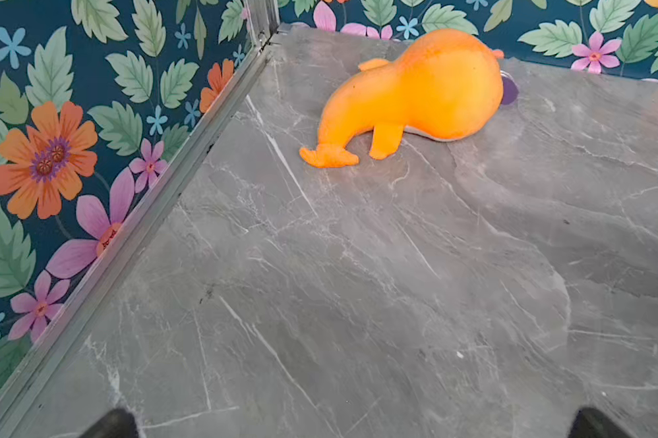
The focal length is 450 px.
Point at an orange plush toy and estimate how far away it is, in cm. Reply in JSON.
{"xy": [432, 93], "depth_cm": 44.6}
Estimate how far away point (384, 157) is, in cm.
48.0
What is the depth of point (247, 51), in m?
0.699
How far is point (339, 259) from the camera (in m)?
0.404
